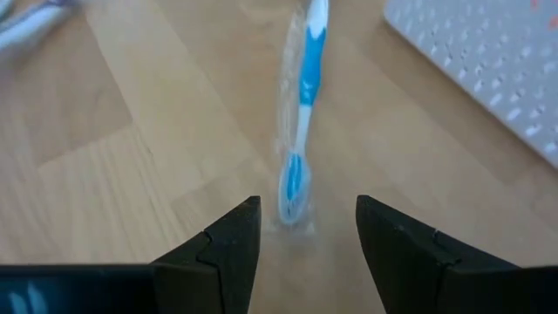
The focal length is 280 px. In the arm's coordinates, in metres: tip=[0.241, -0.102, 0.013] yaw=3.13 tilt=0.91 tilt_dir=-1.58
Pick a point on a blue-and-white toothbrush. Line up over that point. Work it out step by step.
Blue-and-white toothbrush: pixel (295, 174)
Where the gripper would land: (305, 220)
Error right in the picture ~ -0.004 m
Error up in the picture ~ 0.022 m
Picture right, in the arm's axes = (cos(yaw), sin(yaw)) = (cos(3.13), sin(3.13)) = (-1.000, 0.012)
Picture up, in the arm's axes = (-sin(yaw), cos(yaw)) = (-0.012, -1.000)
Move = error right * picture right + error up * picture up = -0.004 * (-1.000, 0.012) + 0.022 * (-0.012, -1.000) = (0.004, -0.022) m
Goal = tip + move = (0.241, -0.102) + (0.004, -0.022) = (0.245, -0.124) m
Distance to move = sqrt(0.004**2 + (-0.022)**2) = 0.022 m
Lined up already (within 0.02 m)? 0.022 >= 0.02, so no
